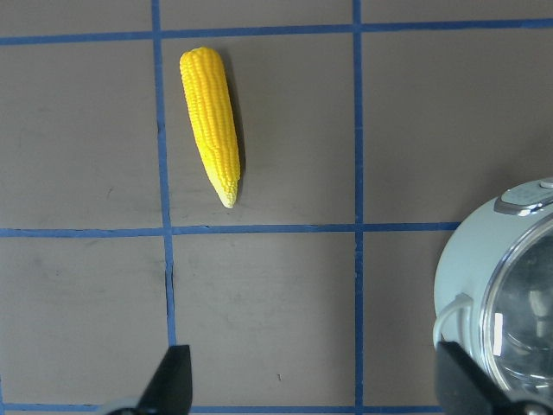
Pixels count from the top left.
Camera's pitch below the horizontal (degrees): 84 degrees
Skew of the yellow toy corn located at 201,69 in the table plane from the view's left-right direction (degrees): 80 degrees
